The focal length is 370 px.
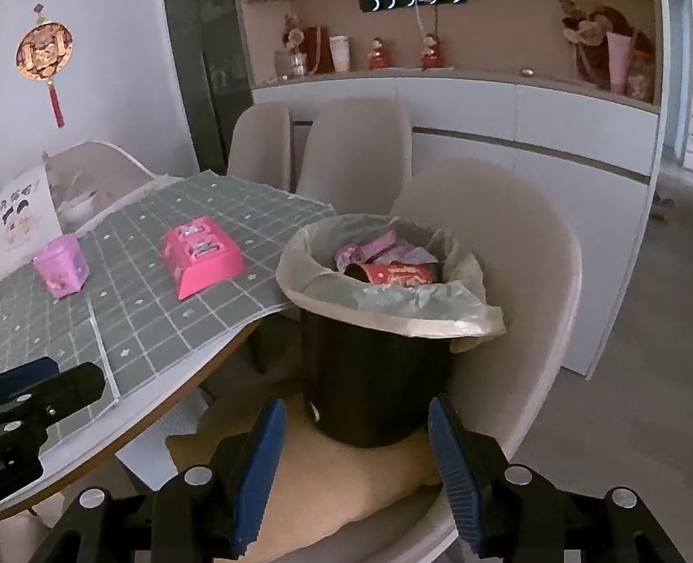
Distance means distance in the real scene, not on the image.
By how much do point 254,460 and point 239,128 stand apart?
1.614m

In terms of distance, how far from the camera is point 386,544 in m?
0.438

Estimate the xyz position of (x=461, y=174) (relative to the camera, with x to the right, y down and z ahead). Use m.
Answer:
(0.150, -0.144, 0.466)

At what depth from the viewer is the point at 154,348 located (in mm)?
389

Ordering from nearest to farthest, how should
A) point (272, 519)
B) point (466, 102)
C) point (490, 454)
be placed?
point (490, 454), point (272, 519), point (466, 102)

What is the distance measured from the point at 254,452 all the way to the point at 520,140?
3.591ft

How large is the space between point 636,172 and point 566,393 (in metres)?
0.767

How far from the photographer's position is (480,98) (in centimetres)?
95.0

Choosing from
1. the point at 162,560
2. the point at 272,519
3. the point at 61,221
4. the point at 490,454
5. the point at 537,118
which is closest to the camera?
the point at 162,560

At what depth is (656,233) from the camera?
1.891 m

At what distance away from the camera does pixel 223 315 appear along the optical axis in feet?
1.398

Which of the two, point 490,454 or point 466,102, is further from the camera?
point 466,102

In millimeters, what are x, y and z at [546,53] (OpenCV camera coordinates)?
(648, -775, 937)

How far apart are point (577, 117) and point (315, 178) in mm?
839

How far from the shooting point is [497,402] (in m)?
0.343

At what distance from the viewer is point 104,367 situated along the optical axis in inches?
14.45

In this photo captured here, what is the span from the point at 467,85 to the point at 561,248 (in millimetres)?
870

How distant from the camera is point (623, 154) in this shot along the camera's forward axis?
73.7cm

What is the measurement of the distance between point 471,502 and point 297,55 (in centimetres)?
182.5

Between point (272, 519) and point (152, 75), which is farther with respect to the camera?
point (152, 75)

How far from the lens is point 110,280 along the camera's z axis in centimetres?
54.2

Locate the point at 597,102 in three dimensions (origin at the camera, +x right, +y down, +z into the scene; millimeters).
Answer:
(635, -479, 720)

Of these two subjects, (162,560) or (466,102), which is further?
(466,102)
